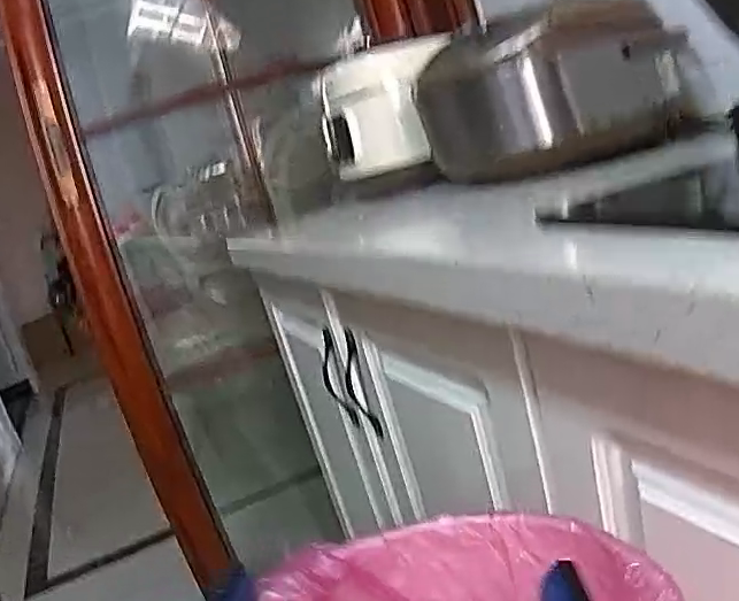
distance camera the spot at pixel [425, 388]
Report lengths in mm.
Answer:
650
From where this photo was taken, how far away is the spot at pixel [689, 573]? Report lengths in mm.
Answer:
354
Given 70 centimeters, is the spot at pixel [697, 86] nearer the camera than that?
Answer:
no
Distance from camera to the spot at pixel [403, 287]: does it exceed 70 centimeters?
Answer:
no
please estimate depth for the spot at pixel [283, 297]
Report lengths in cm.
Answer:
102.2
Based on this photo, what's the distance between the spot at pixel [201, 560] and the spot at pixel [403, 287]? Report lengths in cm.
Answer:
99.0
